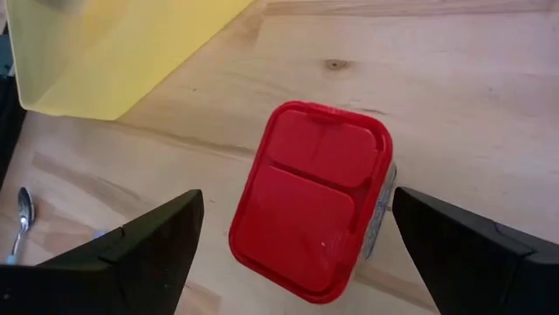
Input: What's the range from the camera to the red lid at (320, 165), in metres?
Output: From where the picture was taken, the red lid at (320, 165) is about 0.099m away.
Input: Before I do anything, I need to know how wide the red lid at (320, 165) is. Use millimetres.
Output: The breadth of the red lid at (320, 165) is about 45mm.
